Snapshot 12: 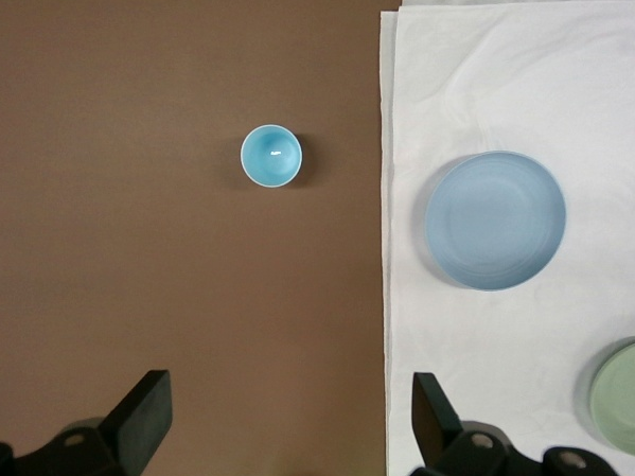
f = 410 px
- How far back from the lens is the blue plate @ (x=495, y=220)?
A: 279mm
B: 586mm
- B
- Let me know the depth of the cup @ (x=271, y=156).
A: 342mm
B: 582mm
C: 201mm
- B
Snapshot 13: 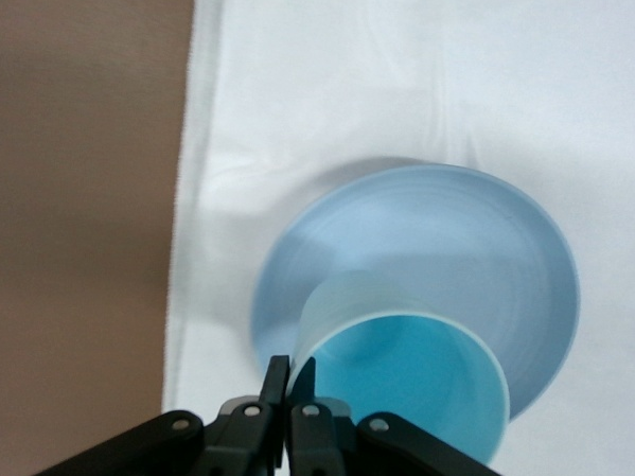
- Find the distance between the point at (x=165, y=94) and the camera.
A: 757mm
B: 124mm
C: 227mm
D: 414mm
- C
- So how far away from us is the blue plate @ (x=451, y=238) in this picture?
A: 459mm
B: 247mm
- B
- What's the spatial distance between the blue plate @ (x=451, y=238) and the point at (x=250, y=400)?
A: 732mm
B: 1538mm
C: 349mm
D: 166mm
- D
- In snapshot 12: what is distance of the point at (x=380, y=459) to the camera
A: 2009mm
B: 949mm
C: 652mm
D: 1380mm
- C
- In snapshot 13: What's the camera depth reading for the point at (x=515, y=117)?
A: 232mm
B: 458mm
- A
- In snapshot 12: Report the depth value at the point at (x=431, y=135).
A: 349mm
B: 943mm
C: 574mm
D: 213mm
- C
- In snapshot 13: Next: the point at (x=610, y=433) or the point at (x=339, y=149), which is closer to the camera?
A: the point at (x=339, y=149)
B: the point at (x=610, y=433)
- A
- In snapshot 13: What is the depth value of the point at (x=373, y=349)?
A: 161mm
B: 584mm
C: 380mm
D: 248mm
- D
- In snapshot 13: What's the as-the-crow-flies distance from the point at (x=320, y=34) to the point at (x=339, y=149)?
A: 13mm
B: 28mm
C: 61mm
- C
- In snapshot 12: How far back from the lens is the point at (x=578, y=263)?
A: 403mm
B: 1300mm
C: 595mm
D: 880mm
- C
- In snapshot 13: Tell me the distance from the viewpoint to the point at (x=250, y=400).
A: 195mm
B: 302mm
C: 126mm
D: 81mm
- C
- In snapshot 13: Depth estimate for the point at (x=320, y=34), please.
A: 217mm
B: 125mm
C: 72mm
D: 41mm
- A
